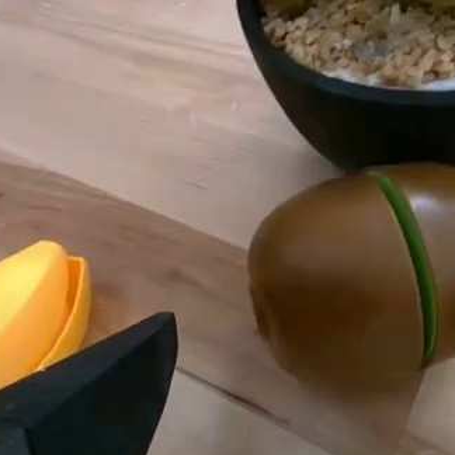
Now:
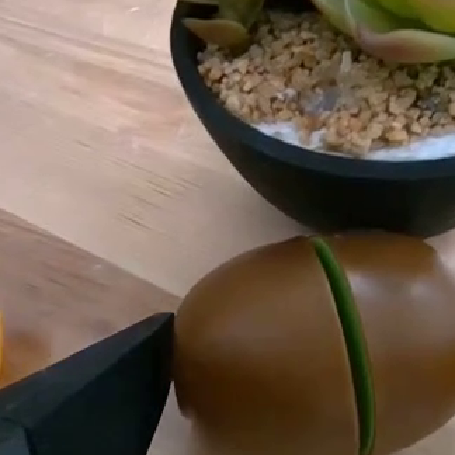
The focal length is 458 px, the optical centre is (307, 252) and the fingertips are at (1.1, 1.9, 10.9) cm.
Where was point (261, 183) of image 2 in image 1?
[319, 128]
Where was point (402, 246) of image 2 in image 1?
[453, 173]
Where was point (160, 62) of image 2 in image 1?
[209, 48]
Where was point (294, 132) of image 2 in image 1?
[351, 76]
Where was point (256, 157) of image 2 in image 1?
[319, 96]
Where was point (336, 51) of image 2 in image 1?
[385, 6]
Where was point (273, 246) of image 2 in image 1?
[333, 180]
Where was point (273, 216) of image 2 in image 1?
[321, 175]
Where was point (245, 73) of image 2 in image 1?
[306, 29]
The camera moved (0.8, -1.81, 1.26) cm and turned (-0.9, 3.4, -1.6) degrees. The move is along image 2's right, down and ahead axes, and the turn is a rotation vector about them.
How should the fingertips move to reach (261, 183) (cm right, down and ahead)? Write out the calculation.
Match in image 1: (319, 128)
Lens distortion: small
With the camera's turn undone = (319, 128) rotated by (0.9, -3.4, 1.6) degrees = (295, 120)
Disparity in y = 120 − 183 = -63 px
Pixels from centre = 120 − 252 = -132 px
Depth = (focal length × move down − pixels from centre × move ahead) ÷ disparity = (458 × (-1.81) − (-132) × 1.26) ÷ (-63) = (-828.98 − (-166.32)) ÷ (-63) = -662.66 ÷ (-63) = 10.5 cm
Right of the camera = (x − centre x) × depth ÷ focal length = (261 − 307) × 10.5 ÷ 458 = -1.1 cm
Down from the camera = (y − centre y) × depth ÷ focal length = (183 − 252) × 10.5 ÷ 458 = -1.6 cm
From the fingertips = (right, down, depth) − fingertips = (-1.1, -1.6, 10.5) − (1.1, 1.9, 10.9) = (-2.2, -3.5, -0.4) cm
Between the fingers? no
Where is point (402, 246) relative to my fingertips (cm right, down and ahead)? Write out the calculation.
Match in image 1: (453, 173)
Lens distortion: small
With the camera's turn undone = (453, 173) rotated by (0.9, -3.4, 1.6) degrees = (426, 171)
Disparity in y = 171 − 246 = -75 px
Pixels from centre = 171 − 252 = -81 px
Depth = (focal length × move down − pixels from centre × move ahead) ÷ disparity = (458 × (-1.81) − (-81) × 1.26) ÷ (-75) = (-828.98 − (-102.06)) ÷ (-75) = -726.92 ÷ (-75) = 9.7 cm
Right of the camera = (x − centre x) × depth ÷ focal length = (402 − 307) × 9.7 ÷ 458 = 2.0 cm
Down from the camera = (y − centre y) × depth ÷ focal length = (246 − 252) × 9.7 ÷ 458 = -0.1 cm
From the fingertips = (right, down, depth) − fingertips = (2.0, -0.1, 9.7) − (1.1, 1.9, 10.9) = (0.9, -2.0, -1.2) cm
Between the fingers? no
